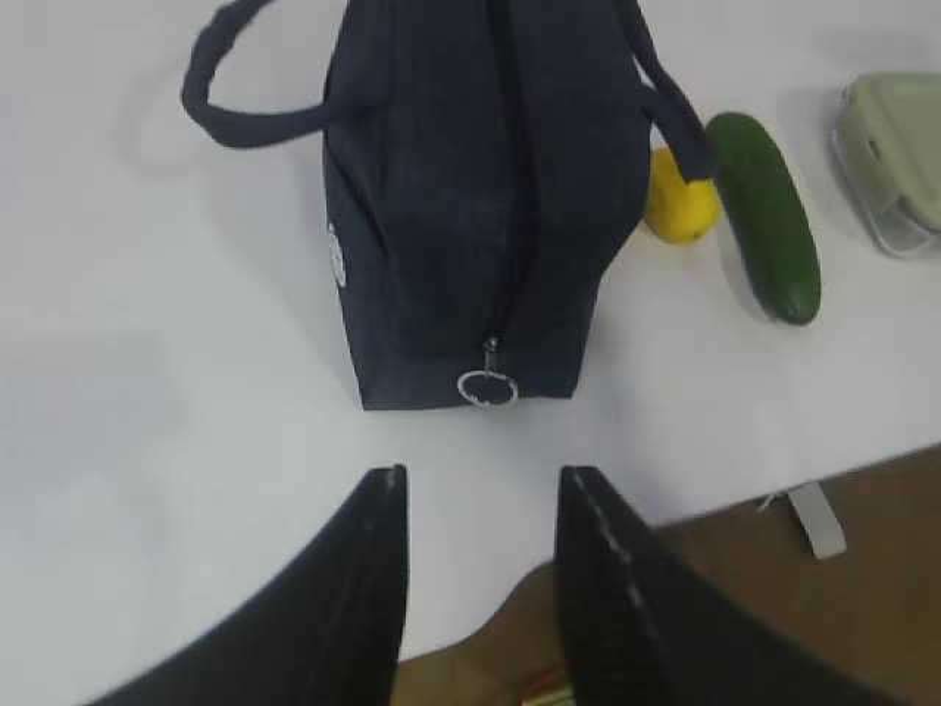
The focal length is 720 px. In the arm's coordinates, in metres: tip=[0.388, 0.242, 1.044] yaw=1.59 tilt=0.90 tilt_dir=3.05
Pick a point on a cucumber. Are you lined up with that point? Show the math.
Cucumber: pixel (762, 205)
Spot straight below the gripper: (398, 679)
Error right in the image ≈ 0.224 m
Error up in the image ≈ 0.287 m
Image right, in the arm's axes = (cos(yaw), sin(yaw)) = (cos(1.59), sin(1.59)) = (-0.019, 1.000)
Image up, in the arm's axes = (-sin(yaw), cos(yaw)) = (-1.000, -0.019)
Move = error right * image right + error up * image up = 0.224 * (-0.019, 1.000) + 0.287 * (-1.000, -0.019) = (-0.291, 0.219) m
Goal = tip + move = (0.388, 0.242) + (-0.291, 0.219) = (0.097, 0.461) m
Distance to move = sqrt((-0.291)^2 + 0.219^2) = 0.364 m
Lined up (within 0.02 m)? 0.364 >= 0.02, so no
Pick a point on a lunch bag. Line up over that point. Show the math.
Lunch bag: pixel (485, 124)
Spot straight below the gripper: (398, 679)
Error right in the image ≈ 0.013 m
Error up in the image ≈ 0.179 m
Image right, in the arm's axes = (cos(yaw), sin(yaw)) = (cos(1.59), sin(1.59)) = (-0.019, 1.000)
Image up, in the arm's axes = (-sin(yaw), cos(yaw)) = (-1.000, -0.019)
Move = error right * image right + error up * image up = 0.013 * (-0.019, 1.000) + 0.179 * (-1.000, -0.019) = (-0.179, 0.010) m
Goal = tip + move = (0.388, 0.242) + (-0.179, 0.010) = (0.209, 0.252) m
Distance to move = sqrt((-0.179)^2 + 0.010^2) = 0.179 m
Lined up to begin with (within 0.02 m)? 0.179 >= 0.02, so no
